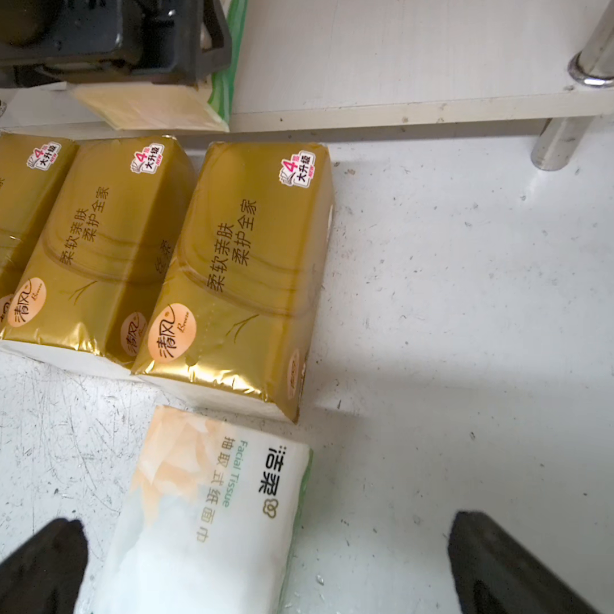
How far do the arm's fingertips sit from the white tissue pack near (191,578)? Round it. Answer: 11 cm
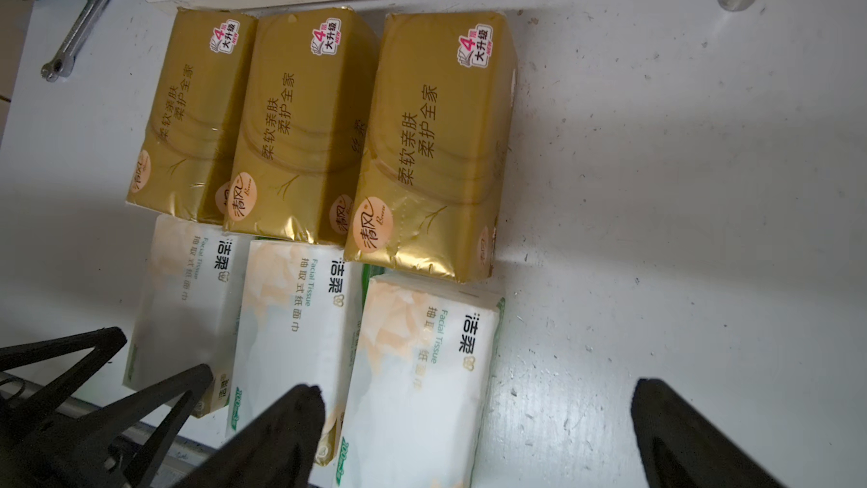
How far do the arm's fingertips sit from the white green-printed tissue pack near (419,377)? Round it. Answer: 12 cm
